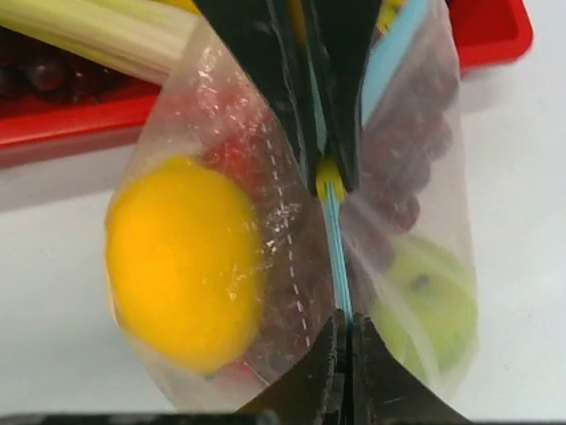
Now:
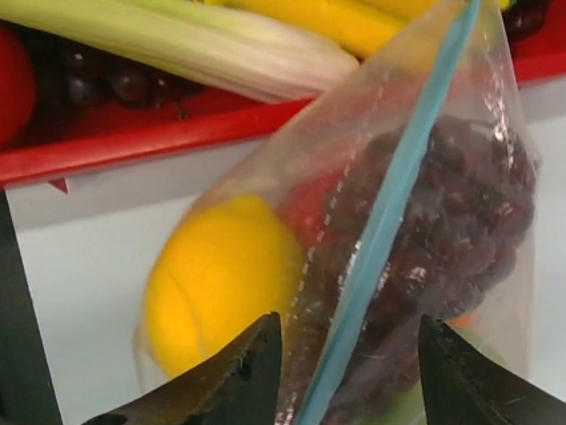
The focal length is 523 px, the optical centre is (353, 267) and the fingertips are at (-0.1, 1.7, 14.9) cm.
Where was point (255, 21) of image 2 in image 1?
[173, 13]
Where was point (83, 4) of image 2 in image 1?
out of view
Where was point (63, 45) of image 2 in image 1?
out of view
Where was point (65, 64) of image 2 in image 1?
out of view
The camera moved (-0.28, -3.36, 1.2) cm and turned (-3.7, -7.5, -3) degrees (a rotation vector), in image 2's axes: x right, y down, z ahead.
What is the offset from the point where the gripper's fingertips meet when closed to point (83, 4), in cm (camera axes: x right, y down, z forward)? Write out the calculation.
Same point in image 1: out of view, so can't triangulate
Estimated depth ~ 21.9 cm
Right of the camera ~ -11.5 cm
Down from the camera ~ -11.2 cm
Offset = (right, down, depth) - fingertips = (-11.5, -11.2, 21.9) - (-0.1, 1.7, 14.9) = (-11.4, -12.9, 7.0) cm
Between the fingers? no
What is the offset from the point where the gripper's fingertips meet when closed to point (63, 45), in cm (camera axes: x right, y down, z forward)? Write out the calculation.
Same point in image 1: out of view, so can't triangulate
Estimated depth ~ 26.3 cm
Right of the camera ~ -14.8 cm
Down from the camera ~ -11.3 cm
Offset = (right, down, depth) - fingertips = (-14.8, -11.3, 26.3) - (-0.1, 1.7, 14.9) = (-14.7, -13.0, 11.4) cm
Between the fingers? no
